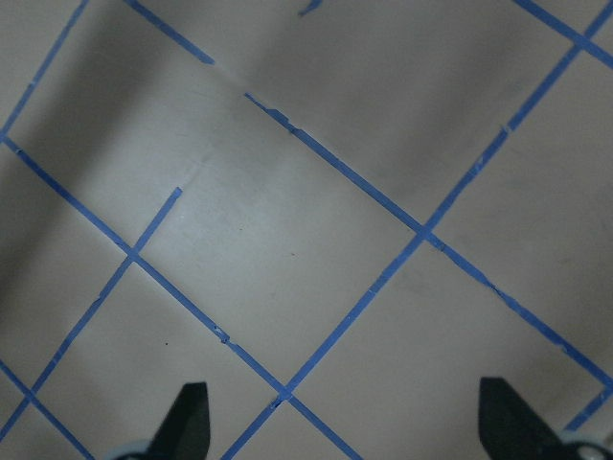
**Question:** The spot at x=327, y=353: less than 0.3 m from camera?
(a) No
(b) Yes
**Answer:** a

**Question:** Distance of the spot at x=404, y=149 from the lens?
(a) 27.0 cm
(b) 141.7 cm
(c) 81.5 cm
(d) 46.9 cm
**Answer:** d

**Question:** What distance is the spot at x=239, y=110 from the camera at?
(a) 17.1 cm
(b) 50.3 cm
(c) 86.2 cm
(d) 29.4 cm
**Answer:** b

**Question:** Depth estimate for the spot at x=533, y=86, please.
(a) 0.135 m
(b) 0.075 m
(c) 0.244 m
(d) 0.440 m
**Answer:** d

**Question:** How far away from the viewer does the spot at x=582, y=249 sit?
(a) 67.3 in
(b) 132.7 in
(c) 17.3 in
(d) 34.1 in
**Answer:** c

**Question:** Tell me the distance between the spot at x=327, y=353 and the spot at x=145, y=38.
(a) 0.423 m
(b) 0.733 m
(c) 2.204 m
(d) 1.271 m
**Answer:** a

